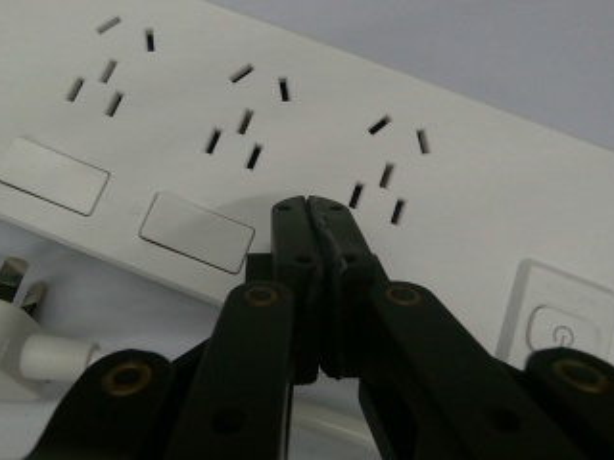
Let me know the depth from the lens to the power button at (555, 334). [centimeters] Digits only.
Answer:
11.6
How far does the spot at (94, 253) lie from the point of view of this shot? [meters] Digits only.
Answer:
0.110
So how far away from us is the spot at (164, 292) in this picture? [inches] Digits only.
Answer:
5.2
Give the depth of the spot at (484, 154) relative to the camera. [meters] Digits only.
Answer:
0.126
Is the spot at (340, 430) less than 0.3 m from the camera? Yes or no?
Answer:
Yes
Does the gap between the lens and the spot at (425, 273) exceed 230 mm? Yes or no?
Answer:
No
